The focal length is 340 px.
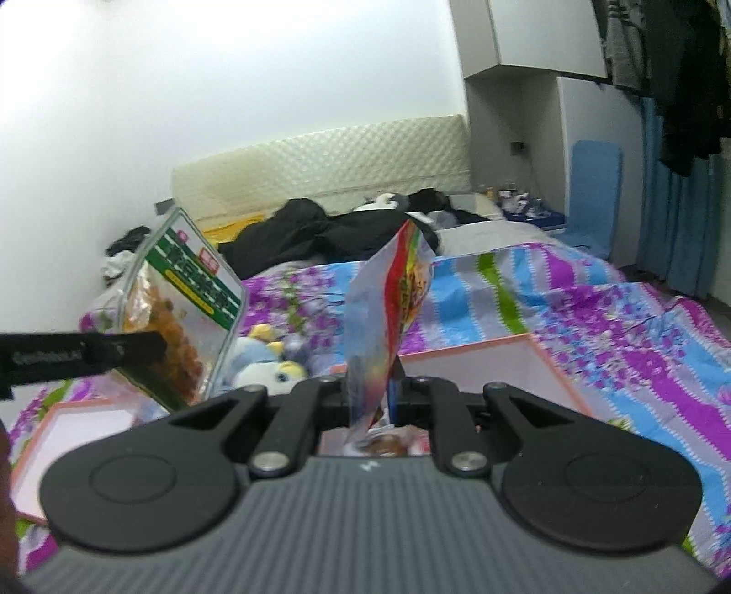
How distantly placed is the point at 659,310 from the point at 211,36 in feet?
8.278

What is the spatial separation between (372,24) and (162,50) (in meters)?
1.392

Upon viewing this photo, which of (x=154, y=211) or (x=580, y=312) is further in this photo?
(x=154, y=211)

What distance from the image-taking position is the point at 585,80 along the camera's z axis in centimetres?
136.1

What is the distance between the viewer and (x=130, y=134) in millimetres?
1686

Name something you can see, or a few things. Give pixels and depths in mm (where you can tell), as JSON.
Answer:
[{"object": "green bag", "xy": [182, 301], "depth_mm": 218}, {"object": "red packet", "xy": [393, 310]}, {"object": "box", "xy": [484, 365], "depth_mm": 493}]

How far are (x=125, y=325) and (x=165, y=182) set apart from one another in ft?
7.106

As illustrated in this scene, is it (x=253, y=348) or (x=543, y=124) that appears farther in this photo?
(x=543, y=124)

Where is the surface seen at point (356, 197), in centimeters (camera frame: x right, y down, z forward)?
(-8.5, -49.6, 192.6)

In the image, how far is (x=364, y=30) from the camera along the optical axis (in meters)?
1.645

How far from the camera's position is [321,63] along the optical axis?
170.6 cm

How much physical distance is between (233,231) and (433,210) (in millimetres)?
1063

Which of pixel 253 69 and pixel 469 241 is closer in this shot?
pixel 469 241

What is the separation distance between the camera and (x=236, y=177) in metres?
1.822

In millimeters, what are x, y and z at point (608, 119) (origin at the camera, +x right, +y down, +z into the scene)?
(1390, -956, 1451)

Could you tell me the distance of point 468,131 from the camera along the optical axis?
73.56 inches

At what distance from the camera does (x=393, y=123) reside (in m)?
1.810

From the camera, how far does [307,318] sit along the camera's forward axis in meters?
0.711
